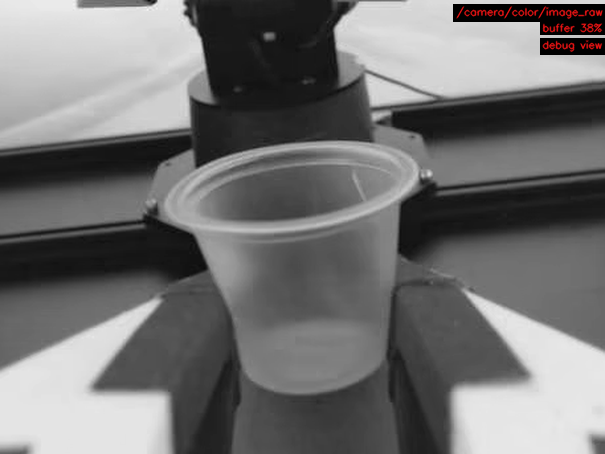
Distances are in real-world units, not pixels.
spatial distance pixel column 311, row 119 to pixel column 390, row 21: 0.40 m
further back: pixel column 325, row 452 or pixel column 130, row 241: pixel column 130, row 241
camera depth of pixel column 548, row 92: 0.70 m
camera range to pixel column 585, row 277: 0.47 m
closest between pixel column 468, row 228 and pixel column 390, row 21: pixel column 468, row 228
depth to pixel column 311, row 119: 0.52 m
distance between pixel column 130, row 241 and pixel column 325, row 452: 0.24 m
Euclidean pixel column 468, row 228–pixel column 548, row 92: 0.22 m
